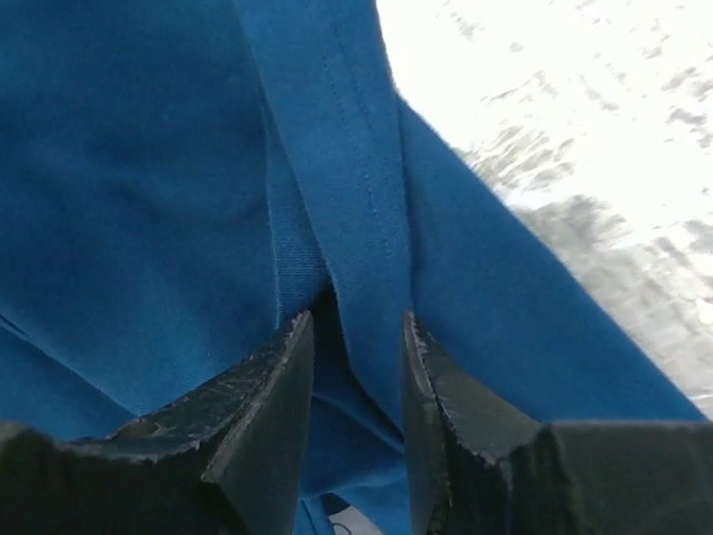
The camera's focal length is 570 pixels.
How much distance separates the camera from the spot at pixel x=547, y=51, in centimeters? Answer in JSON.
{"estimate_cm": 16.2}

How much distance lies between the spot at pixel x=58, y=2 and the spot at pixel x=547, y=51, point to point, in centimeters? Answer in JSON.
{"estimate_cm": 14.4}

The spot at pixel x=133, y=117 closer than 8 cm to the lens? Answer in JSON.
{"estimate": false}

